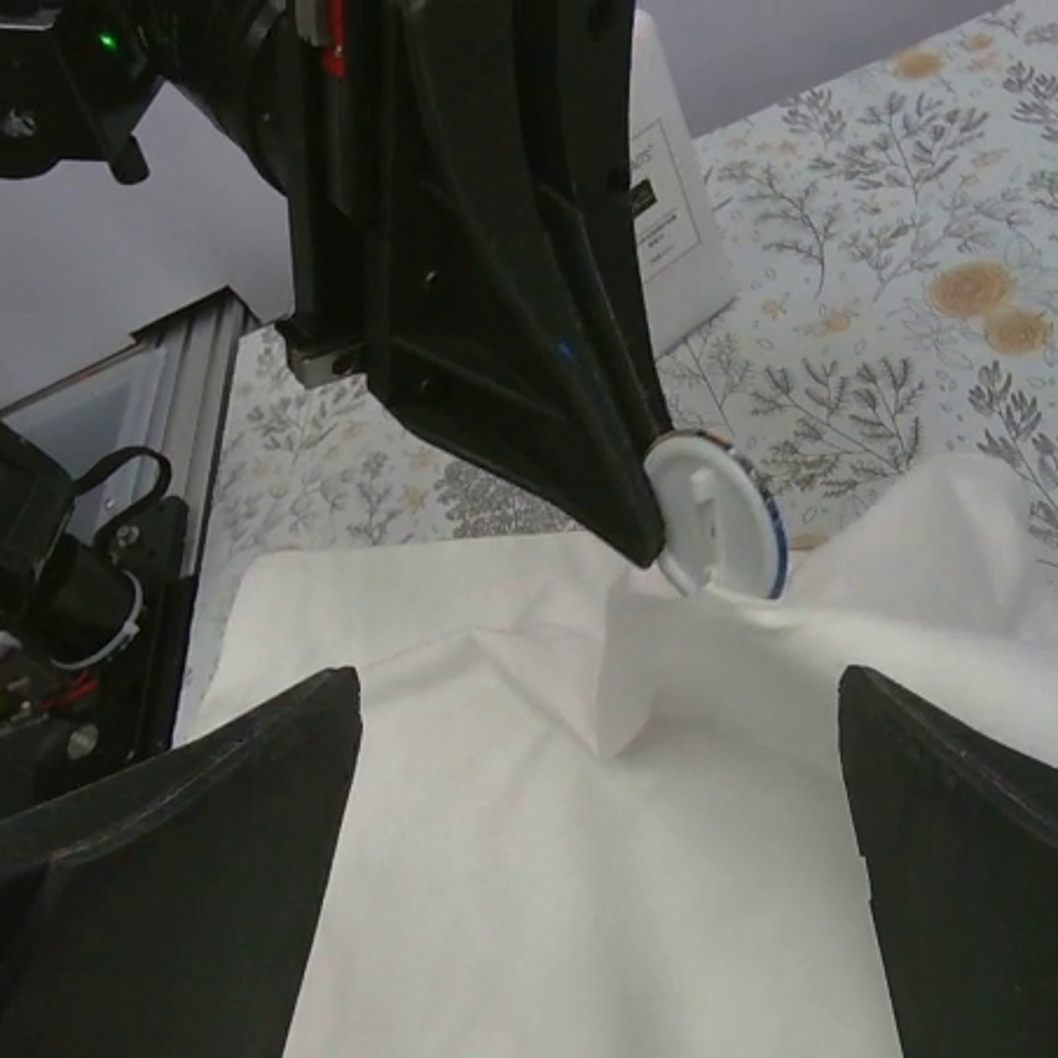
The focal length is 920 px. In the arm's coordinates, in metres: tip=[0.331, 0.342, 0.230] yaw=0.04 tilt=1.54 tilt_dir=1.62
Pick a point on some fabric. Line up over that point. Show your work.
Fabric: pixel (595, 911)
Spot straight below the gripper: (809, 997)
Error right in the image ~ -0.076 m
Error up in the image ~ 0.036 m
Image right, in the arm's axes = (cos(yaw), sin(yaw)) = (cos(0.04), sin(0.04)) = (0.999, 0.040)
Image up, in the arm's axes = (-sin(yaw), cos(yaw)) = (-0.040, 0.999)
Move = error right * image right + error up * image up = -0.076 * (0.999, 0.040) + 0.036 * (-0.040, 0.999) = (-0.077, 0.033) m
Target = tip + move = (0.331, 0.342) + (-0.077, 0.033) = (0.254, 0.375) m
Length of the move = sqrt((-0.077)**2 + 0.033**2) = 0.084 m
Lined up before the move (within 0.02 m)? 0.084 >= 0.02, so no
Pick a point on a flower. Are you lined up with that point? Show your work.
Flower: pixel (974, 286)
Spot straight below the gripper: (809, 997)
Error right in the image ~ 0.129 m
Error up in the image ~ 0.321 m
Image right, in the arm's axes = (cos(yaw), sin(yaw)) = (cos(0.04), sin(0.04)) = (0.999, 0.040)
Image up, in the arm's axes = (-sin(yaw), cos(yaw)) = (-0.040, 0.999)
Move = error right * image right + error up * image up = 0.129 * (0.999, 0.040) + 0.321 * (-0.040, 0.999) = (0.116, 0.326) m
Target = tip + move = (0.331, 0.342) + (0.116, 0.326) = (0.447, 0.668) m
Length of the move = sqrt(0.116**2 + 0.326**2) = 0.346 m
Lined up (within 0.02 m)? 0.346 >= 0.02, so no
